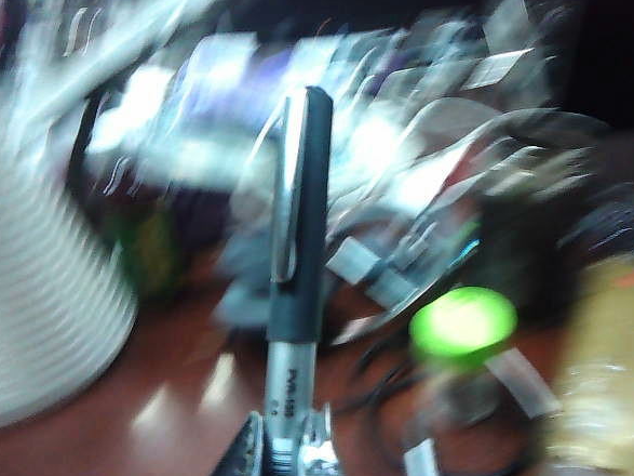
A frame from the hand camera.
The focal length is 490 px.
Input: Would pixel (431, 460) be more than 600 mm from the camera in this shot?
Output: no
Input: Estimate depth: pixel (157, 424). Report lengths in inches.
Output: 15.1 in, roughly.
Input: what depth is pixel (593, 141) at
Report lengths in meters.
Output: Close to 0.423 m.
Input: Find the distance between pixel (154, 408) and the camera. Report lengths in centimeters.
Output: Pixel (154, 408) sits about 39.8 cm away.
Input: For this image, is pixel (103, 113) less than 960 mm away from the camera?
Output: yes
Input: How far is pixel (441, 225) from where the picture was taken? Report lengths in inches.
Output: Roughly 18.8 in from the viewpoint.
